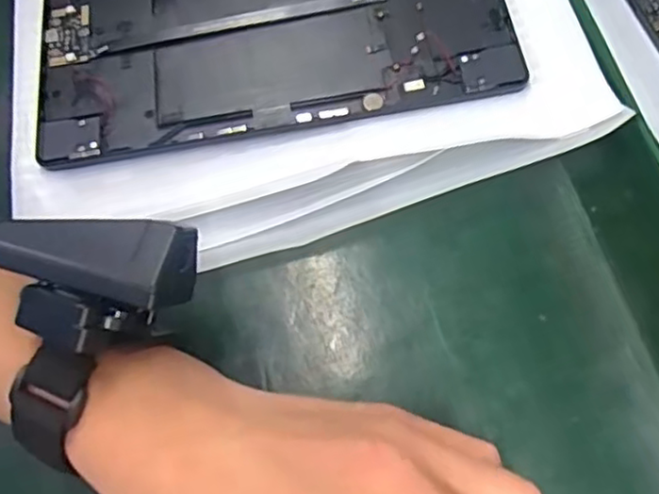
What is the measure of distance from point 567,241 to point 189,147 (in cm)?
18.1

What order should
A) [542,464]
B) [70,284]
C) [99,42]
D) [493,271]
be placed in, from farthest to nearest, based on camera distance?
1. [99,42]
2. [493,271]
3. [542,464]
4. [70,284]

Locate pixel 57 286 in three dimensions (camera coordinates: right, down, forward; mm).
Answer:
(-94, 13, 234)

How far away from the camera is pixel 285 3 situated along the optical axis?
33.3 centimetres

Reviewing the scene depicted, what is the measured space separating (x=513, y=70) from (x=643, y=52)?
0.255 feet

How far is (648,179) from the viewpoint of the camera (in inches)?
12.08

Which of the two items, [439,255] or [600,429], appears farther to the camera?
[439,255]

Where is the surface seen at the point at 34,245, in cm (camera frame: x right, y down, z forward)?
(-10.5, -0.1, 23.9)

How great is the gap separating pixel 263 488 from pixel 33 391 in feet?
0.302

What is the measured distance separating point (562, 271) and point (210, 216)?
0.161m

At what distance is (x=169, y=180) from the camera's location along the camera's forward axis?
0.311 m

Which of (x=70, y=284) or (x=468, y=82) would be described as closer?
(x=70, y=284)

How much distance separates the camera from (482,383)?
0.289 m

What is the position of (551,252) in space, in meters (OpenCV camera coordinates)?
(0.101, 0.001, 0.302)

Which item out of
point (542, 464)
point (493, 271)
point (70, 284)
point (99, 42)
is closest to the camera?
point (70, 284)

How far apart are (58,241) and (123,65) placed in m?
0.132

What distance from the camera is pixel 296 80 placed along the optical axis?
1.044 ft

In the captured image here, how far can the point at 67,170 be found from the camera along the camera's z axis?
12.42 inches

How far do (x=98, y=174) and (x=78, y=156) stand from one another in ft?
0.043

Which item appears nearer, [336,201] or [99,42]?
[336,201]

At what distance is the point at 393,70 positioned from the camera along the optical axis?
31.7 centimetres

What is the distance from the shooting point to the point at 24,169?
31.7cm

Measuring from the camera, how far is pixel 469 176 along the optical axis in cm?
29.8
